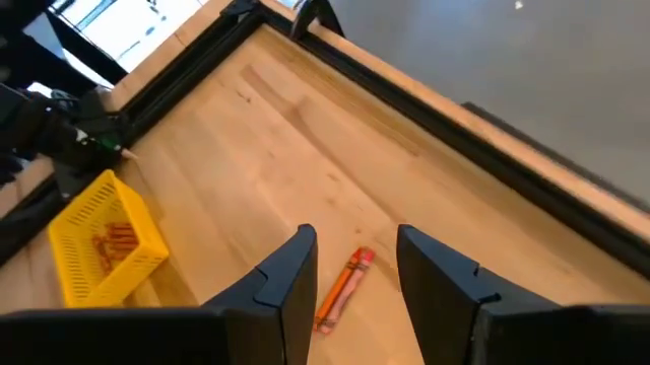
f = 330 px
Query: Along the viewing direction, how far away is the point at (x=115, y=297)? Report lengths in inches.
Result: 15.5 in
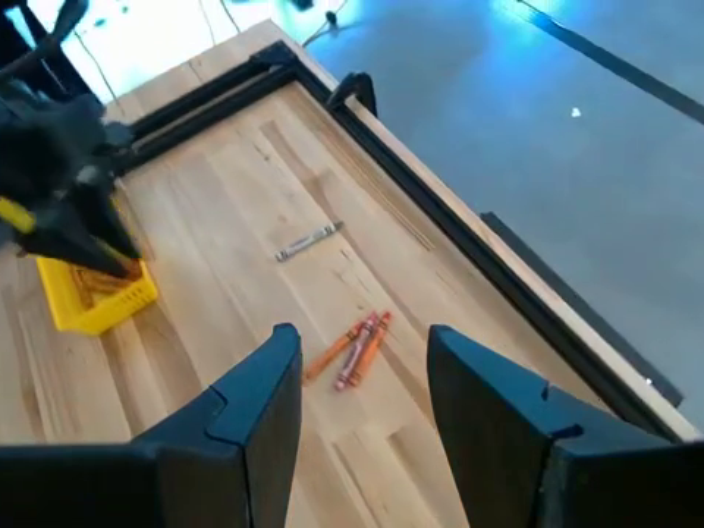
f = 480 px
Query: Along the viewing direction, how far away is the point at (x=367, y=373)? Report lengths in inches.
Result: 19.2 in
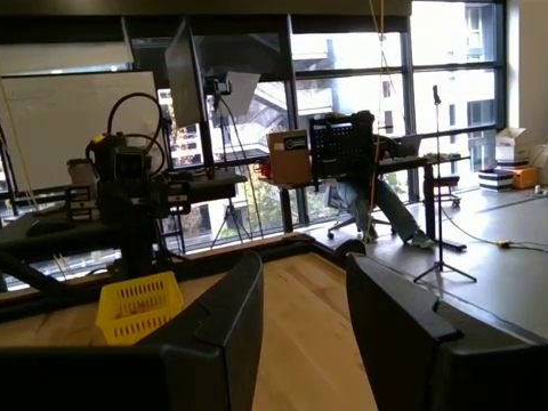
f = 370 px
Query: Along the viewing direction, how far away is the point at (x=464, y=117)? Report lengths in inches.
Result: 180.3 in
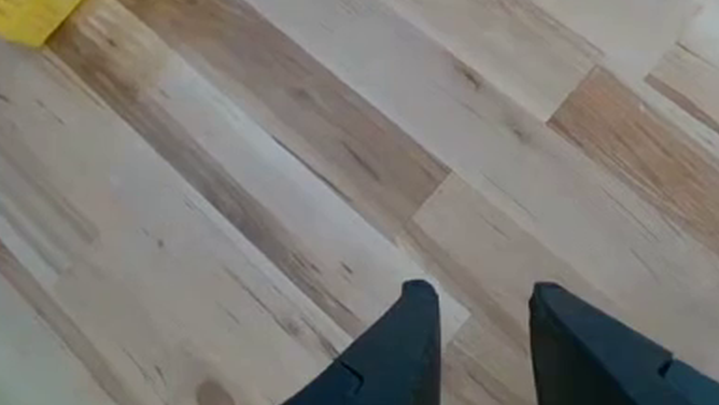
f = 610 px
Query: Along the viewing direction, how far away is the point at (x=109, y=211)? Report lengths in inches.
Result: 12.7 in
